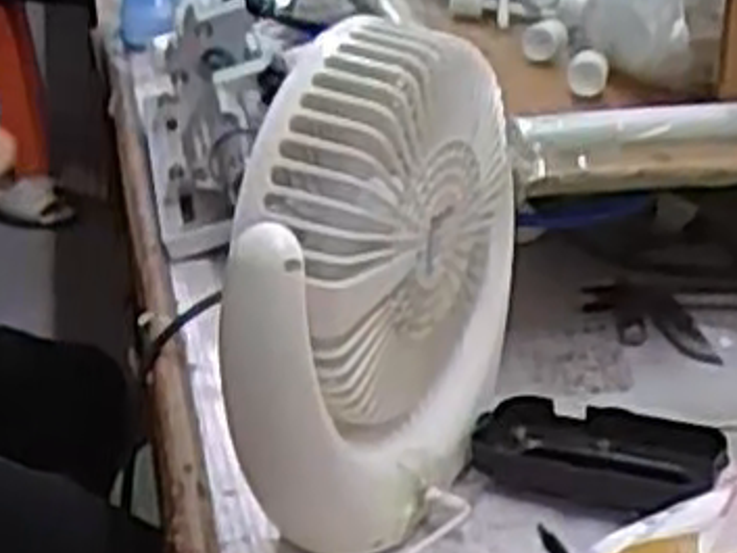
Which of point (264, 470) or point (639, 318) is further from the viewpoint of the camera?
point (639, 318)

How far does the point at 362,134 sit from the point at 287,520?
0.174 meters

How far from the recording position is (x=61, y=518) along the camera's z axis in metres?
0.994

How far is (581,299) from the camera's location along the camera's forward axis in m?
0.843

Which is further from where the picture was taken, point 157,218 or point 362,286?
point 157,218

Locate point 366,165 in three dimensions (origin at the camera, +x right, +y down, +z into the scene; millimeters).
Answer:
(-1, -41, 539)

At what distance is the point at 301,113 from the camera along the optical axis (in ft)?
1.784

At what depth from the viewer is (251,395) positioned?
56.7cm

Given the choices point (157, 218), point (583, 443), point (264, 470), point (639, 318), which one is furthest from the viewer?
point (157, 218)

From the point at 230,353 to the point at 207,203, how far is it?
37.8 cm

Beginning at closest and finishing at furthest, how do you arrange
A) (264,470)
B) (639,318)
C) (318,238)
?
(318,238), (264,470), (639,318)

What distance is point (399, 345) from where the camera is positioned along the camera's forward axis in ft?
1.959

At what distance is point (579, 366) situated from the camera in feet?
2.526

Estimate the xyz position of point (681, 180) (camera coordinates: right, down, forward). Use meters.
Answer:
(0.156, -0.048, 0.721)

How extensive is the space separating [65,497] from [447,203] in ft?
1.645

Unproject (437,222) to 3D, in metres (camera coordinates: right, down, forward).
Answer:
(0.029, -0.023, 0.598)

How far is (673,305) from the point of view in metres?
0.826

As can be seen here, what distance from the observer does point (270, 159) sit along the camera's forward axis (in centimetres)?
53.7

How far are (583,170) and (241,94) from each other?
0.912ft

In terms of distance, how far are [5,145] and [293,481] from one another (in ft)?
2.961

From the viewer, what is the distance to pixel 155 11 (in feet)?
4.562

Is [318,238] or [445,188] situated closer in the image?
[318,238]

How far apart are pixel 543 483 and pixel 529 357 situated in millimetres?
145
